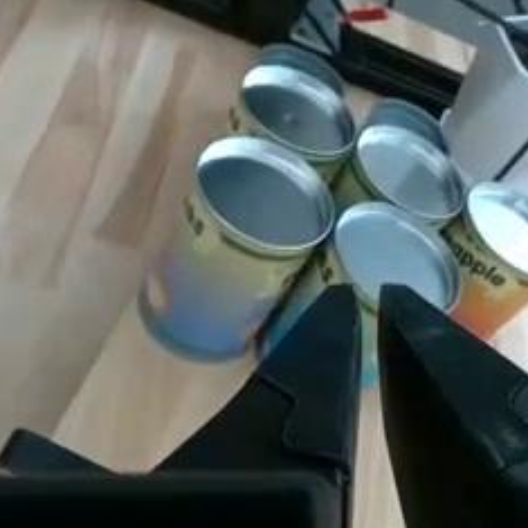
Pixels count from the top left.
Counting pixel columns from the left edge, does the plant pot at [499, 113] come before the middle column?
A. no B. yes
A. no

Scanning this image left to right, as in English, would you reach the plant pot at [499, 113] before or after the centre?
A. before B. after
B. after

